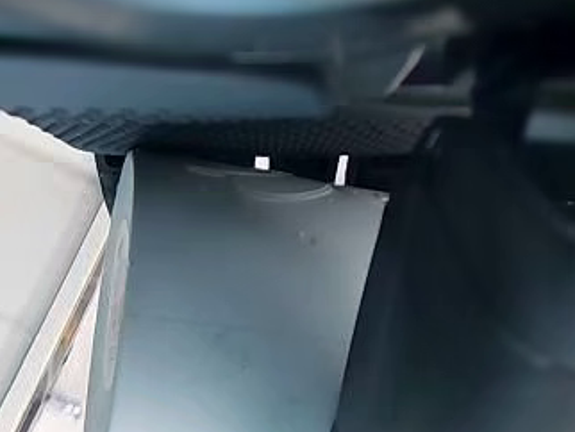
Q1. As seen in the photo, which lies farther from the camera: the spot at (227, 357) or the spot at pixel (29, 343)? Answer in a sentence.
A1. From the camera's viewpoint, the farther of the spot at (227, 357) and the spot at pixel (29, 343) is the spot at pixel (29, 343).

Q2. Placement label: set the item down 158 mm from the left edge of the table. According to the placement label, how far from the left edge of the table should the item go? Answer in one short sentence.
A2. It should go 158 mm from the left edge of the table.

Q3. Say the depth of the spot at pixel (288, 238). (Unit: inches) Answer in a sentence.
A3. In camera coordinates, the spot at pixel (288, 238) has a depth of 3.4 in.

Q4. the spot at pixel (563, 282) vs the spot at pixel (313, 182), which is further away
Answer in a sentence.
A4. Looking at the spot at pixel (563, 282) and the spot at pixel (313, 182), the one further back is the spot at pixel (313, 182).

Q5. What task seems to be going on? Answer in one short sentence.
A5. The gripper seems to be reaching for or handling a smooth-sided object.

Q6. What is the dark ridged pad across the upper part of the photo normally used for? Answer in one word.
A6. Gripping

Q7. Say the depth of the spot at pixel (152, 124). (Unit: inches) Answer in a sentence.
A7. Seen from the camera, the spot at pixel (152, 124) lies at a depth of 3.2 in.

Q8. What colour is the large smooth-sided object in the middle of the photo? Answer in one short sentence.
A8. It is grey.

